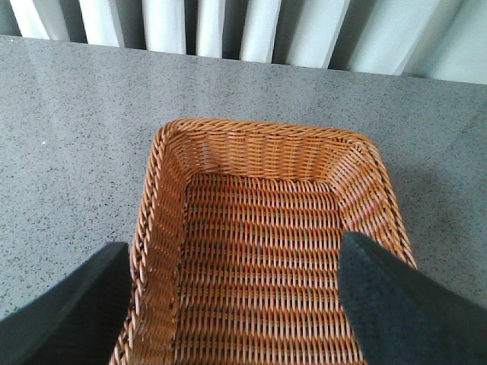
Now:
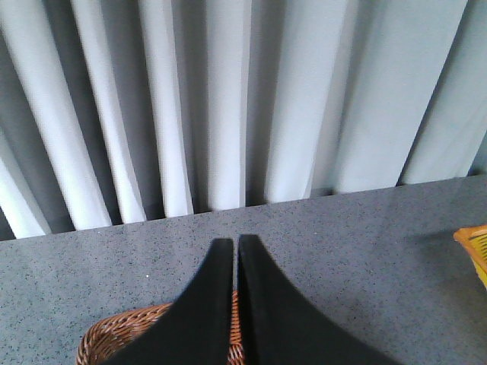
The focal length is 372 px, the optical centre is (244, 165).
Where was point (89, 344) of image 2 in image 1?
[166, 135]
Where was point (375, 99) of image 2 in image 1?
out of view
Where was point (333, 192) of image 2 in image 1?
[427, 76]
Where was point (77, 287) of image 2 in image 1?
[150, 99]
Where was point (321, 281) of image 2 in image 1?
[400, 152]
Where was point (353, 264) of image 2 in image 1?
[437, 145]
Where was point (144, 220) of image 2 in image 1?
[220, 57]
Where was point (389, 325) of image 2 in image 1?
[467, 206]
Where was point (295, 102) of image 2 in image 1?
out of view
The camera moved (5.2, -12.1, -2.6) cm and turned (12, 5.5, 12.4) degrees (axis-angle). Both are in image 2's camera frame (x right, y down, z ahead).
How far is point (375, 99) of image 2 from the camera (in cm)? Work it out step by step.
Same point in image 1: out of view, so can't triangulate
Depth by eye ≈ 59.0 cm
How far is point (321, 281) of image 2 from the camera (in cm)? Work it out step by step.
Same point in image 1: (400, 152)
Lens distortion: small
With the camera's turn undone = (400, 152) rotated by (-12, -5.5, -12.4) degrees = (363, 200)
Shift in y = 200 − 281 = -81 px
Pixels from centre = 200 − 165 = 35 px
Depth = (focal length × move down − pixels from centre × move ahead) ÷ shift = (372 × (-12.1) − 35 × (-2.6)) ÷ (-81) = (-4501.2 − (-91)) ÷ (-81) = -4410.2 ÷ (-81) = 54.4 cm
